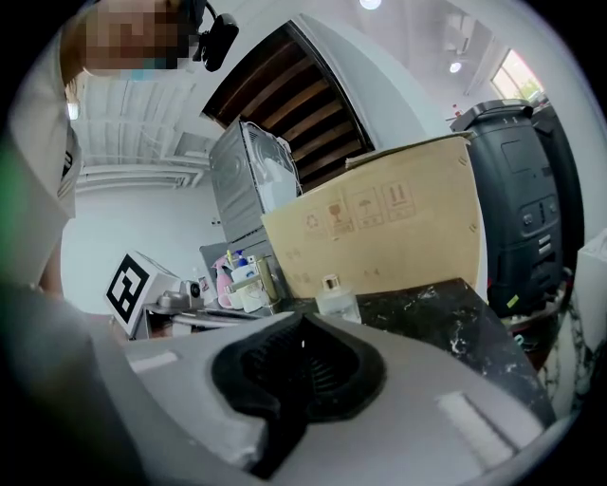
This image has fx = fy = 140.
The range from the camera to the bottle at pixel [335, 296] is 20.6 centimetres.
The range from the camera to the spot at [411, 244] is 23.7 centimetres.
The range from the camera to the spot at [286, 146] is 116.3 centimetres.
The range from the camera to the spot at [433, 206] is 19.8 centimetres.
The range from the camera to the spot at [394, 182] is 21.8 centimetres.
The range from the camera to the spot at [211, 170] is 98.2 centimetres.
